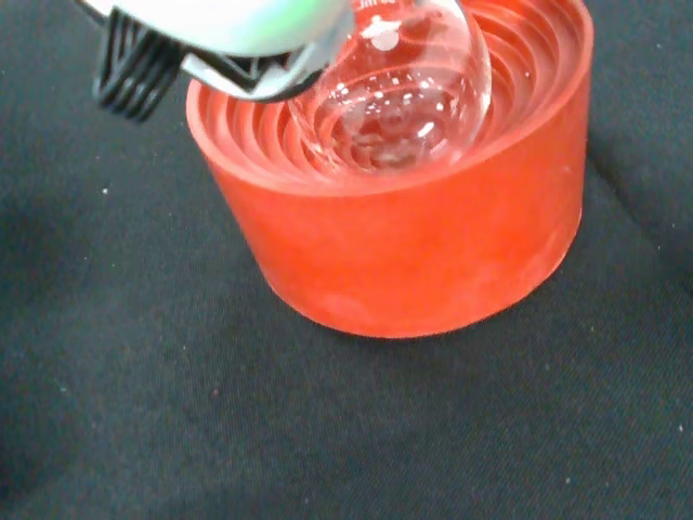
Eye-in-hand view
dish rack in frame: N
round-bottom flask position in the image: (401, 91)
